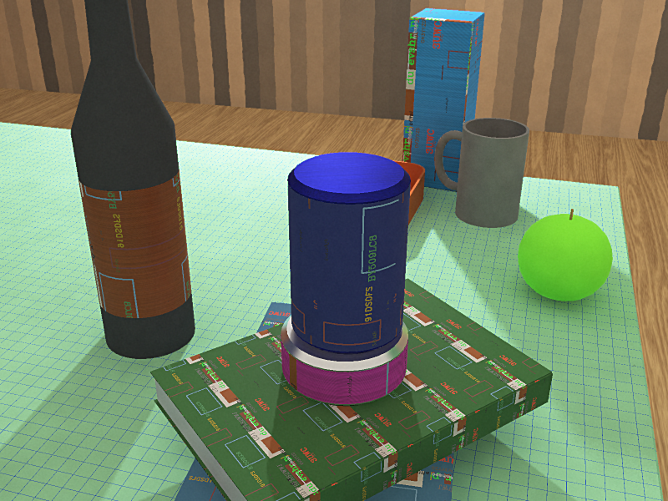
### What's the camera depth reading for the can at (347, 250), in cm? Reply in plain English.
About 42.5 centimetres.

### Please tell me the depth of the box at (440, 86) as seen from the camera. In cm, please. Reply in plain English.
Its depth is about 86.7 centimetres.

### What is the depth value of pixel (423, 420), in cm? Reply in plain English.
The camera is 46.2 centimetres from pixel (423, 420).

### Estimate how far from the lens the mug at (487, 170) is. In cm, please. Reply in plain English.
The mug at (487, 170) sits about 79.9 centimetres away.

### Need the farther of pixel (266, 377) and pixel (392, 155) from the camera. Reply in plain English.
Pixel (392, 155) is farther.

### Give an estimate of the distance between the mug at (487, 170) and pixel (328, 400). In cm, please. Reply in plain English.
Roughly 41.4 centimetres.

